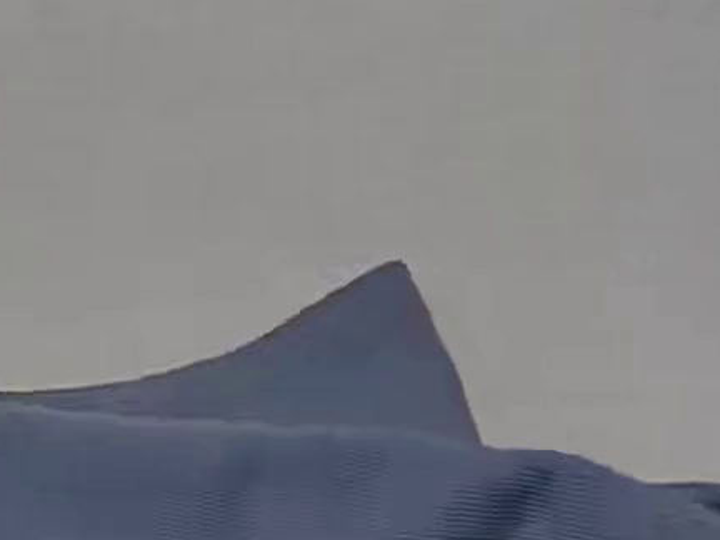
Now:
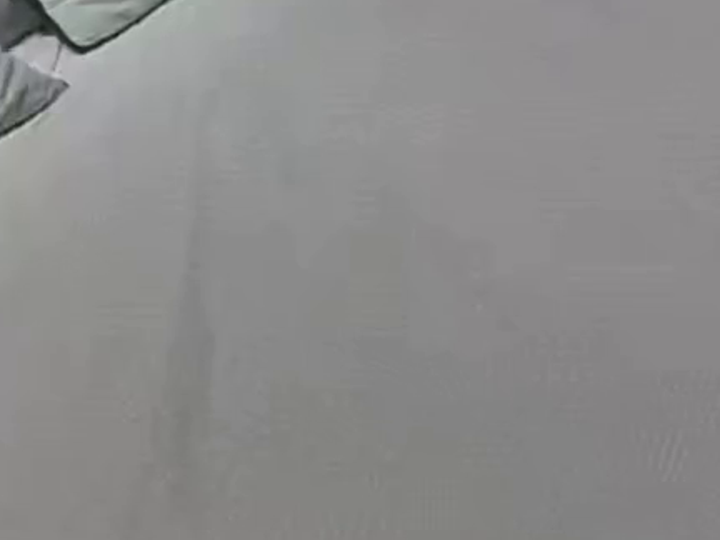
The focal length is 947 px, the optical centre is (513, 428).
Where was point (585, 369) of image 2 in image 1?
[92, 49]
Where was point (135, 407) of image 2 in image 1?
out of view
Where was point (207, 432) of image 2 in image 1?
out of view
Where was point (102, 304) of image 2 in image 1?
out of view
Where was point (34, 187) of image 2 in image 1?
out of view
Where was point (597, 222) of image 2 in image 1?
out of view
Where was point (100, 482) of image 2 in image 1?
out of view
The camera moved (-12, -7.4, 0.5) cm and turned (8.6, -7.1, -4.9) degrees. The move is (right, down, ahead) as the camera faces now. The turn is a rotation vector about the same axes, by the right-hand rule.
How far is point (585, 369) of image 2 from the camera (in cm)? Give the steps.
Match in image 1: (92, 49)
Lens distortion: too large to triangulate
Estimated depth ~ 31.3 cm
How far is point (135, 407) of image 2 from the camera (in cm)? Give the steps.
Match in image 1: out of view, so can't triangulate
Estimated depth ~ 35.1 cm
